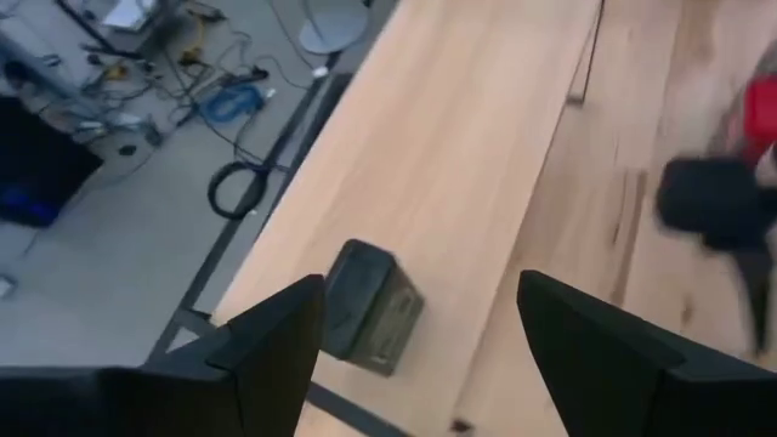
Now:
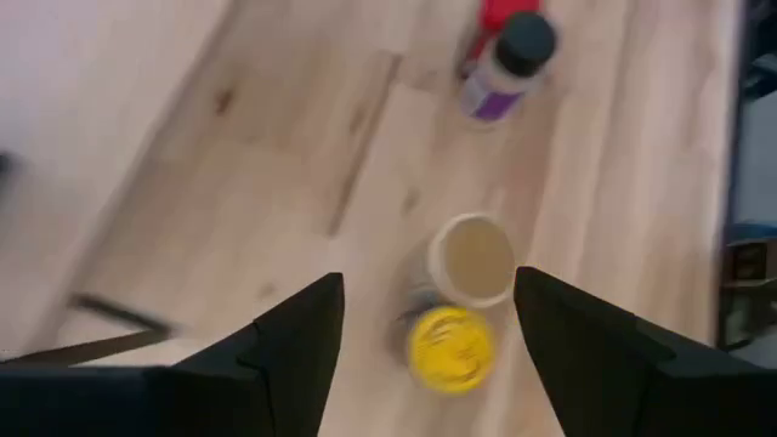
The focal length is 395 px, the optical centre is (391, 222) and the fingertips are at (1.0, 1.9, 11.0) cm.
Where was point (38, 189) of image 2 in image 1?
[435, 323]
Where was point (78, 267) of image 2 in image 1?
[458, 396]
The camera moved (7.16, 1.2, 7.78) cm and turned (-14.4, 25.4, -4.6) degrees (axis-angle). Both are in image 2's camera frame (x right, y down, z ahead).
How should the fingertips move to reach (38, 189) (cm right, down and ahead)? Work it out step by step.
In image 1: (435, 323)
Lens distortion: small
With the camera's turn undone = (435, 323) rotated by (14.4, -25.4, 4.6) degrees = (251, 219)
Shift in x = 251 − 38 = 213 px
Pixels from centre = 251 − 391 = -140 px
Depth = (focal length × move right − pixels from centre × move ahead) ÷ shift = (395 × 7.16 − (-140) × 7.78) ÷ 213 = (2828.2 − (-1089.2)) ÷ 213 = 3917.4 ÷ 213 = 18.4 cm
Right of the camera ≈ -16.7 cm
Down from the camera ≈ -1.5 cm
Offset = (right, down, depth) − fingertips = (-16.7, -1.5, 18.4) − (1.0, 1.9, 11.0) = (-17.7, -3.4, 7.4) cm
Would the fingertips close on that exact spot? no
